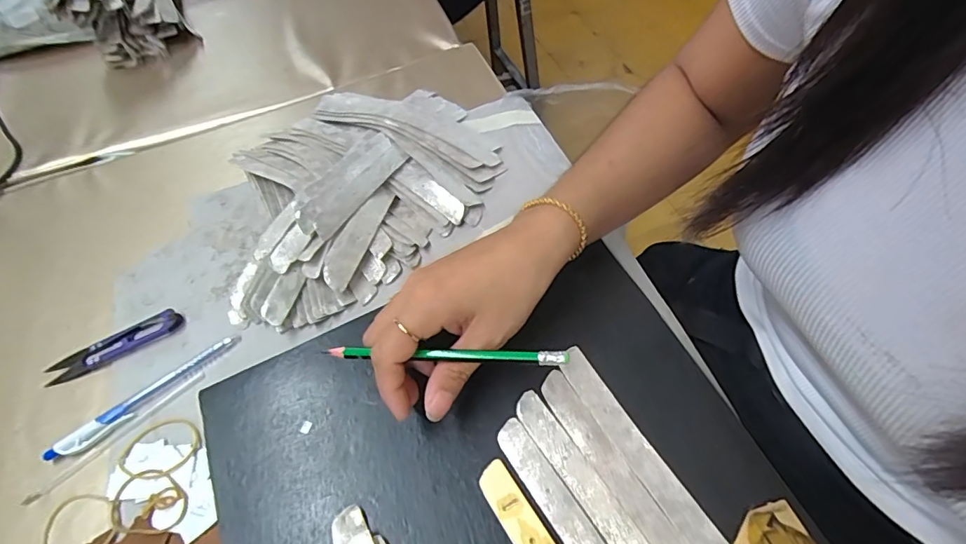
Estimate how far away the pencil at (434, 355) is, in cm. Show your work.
Edges: (329, 354), (569, 358)
Actual size across the view ≈ 13.7 cm
Size in the image = √((569 − 329)² + (358 − 354)²) = 240 px
Focal length ≈ 500 px
Distance from the camera = focal length × actual size / size in the image = 500 × 13.7 / 240 = 28.5 cm
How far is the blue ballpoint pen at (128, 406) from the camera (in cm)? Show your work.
Edges: (47, 461), (240, 340)
Actual size across the view ≈ 16.2 cm
Size in the image = √((240 − 47)² + (461 − 340)²) = 228 px
Distance from the camera = focal length × actual size / size in the image = 500 × 16.2 / 228 = 35.5 cm
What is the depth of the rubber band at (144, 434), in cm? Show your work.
Edges: (128, 476), (194, 423)
Actual size across the view ≈ 5.7 cm
Size in the image = √((194 − 128)² + (476 − 423)²) = 85 px
Distance from the camera = focal length × actual size / size in the image = 500 × 5.7 / 85 = 33.5 cm
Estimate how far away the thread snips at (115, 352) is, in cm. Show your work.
Edges: (45, 385), (185, 319)
Actual size across the view ≈ 11.7 cm
Size in the image = √((185 − 45)² + (385 − 319)²) = 155 px
Distance from the camera = focal length × actual size / size in the image = 500 × 11.7 / 155 = 37.7 cm
